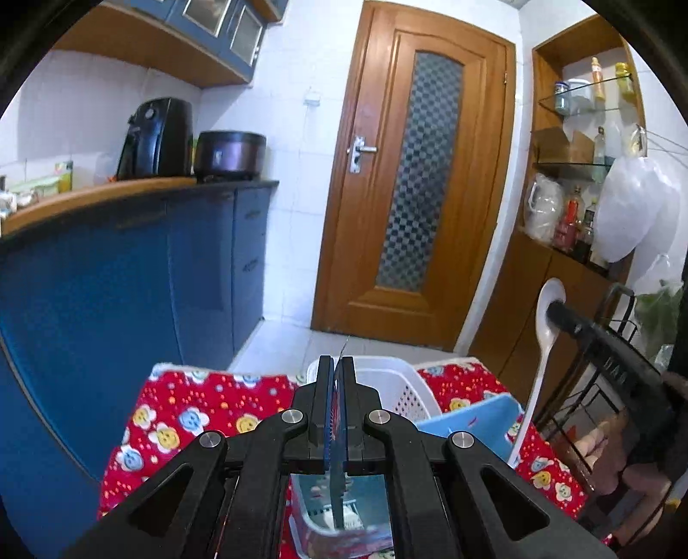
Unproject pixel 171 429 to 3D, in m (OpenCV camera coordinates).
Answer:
(-0.200, 0.161, 0.241)

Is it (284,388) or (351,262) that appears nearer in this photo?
(284,388)

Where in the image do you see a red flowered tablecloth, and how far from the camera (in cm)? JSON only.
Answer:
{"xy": [194, 409], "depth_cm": 27.6}

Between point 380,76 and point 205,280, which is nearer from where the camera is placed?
point 205,280

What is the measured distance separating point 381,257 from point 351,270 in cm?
16.3

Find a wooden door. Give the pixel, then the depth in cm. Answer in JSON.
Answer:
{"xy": [422, 172], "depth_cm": 112.7}

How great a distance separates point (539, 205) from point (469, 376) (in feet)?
3.173

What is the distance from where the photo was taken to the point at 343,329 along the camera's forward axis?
4.869ft

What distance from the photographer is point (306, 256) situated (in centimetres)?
136.2

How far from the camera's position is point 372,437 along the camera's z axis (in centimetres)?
7.5

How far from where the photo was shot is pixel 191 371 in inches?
12.73

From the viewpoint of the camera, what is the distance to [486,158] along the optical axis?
105.0cm

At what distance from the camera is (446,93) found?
3.087ft

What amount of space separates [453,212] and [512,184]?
1.270 ft

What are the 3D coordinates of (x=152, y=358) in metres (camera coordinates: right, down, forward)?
(-0.474, 0.162, 0.541)

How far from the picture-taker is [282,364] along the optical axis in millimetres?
1217

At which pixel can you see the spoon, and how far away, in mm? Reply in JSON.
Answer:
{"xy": [544, 340], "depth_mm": 172}

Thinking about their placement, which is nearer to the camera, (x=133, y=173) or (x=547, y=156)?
(x=133, y=173)

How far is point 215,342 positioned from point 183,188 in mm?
605

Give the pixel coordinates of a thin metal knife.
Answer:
(340,482)

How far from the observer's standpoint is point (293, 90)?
3.296ft

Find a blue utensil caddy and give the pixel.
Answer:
(344, 516)

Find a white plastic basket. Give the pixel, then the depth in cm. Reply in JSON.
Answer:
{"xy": [396, 387], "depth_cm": 31.5}
